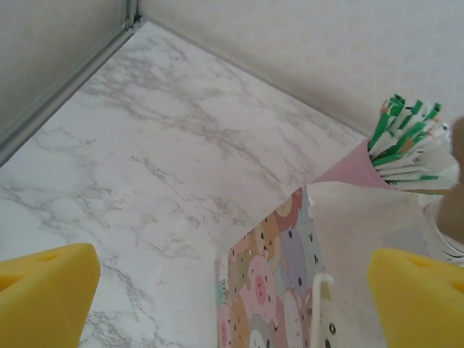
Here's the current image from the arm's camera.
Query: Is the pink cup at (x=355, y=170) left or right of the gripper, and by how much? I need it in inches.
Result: 7.4in to the right
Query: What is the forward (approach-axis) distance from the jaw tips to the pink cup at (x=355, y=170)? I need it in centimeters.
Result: 32.0cm
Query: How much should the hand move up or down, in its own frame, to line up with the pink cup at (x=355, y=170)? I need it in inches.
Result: 5.4in down
